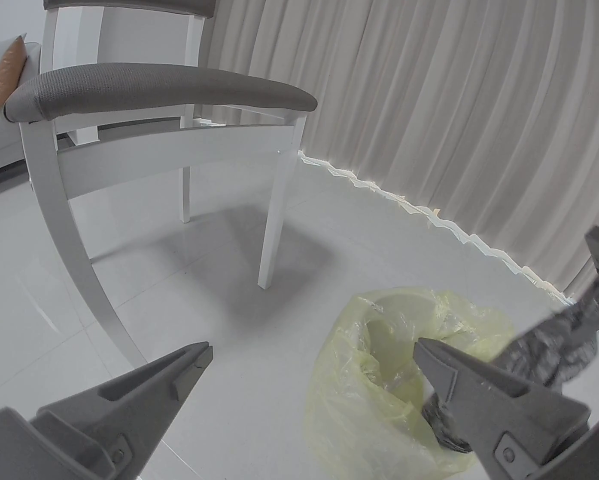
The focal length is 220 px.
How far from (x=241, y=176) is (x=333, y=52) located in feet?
3.24

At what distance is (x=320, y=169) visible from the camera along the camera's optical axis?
1.48 m

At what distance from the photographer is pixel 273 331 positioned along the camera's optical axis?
0.47 meters

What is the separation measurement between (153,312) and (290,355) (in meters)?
0.31

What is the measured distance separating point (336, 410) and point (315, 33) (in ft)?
5.88

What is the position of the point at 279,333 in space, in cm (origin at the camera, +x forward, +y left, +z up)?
(46.6, 4.4, -20.5)

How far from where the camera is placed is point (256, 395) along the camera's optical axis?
35.2cm

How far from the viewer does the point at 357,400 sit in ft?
0.57

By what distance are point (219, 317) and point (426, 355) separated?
0.47 meters

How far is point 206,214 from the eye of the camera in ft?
2.46

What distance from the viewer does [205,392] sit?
0.33m

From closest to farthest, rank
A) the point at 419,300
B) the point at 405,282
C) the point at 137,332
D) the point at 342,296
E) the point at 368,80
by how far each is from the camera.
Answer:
the point at 419,300, the point at 137,332, the point at 342,296, the point at 405,282, the point at 368,80

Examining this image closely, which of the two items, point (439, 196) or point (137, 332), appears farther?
point (439, 196)

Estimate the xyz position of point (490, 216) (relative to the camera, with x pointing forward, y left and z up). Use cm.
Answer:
(106.0, -113.5, 13.5)

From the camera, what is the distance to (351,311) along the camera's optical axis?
0.26 meters

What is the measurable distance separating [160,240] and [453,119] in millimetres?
1449

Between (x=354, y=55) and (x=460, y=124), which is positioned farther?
(x=354, y=55)

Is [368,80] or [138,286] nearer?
[138,286]

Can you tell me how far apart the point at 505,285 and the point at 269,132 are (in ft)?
4.11

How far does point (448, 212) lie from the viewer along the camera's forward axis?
1189 mm

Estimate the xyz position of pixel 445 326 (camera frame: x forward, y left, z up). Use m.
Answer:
(0.293, -0.225, -0.135)

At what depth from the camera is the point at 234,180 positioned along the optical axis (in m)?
1.03

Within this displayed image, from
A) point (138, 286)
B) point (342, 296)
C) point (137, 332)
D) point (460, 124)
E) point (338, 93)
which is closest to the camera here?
point (137, 332)
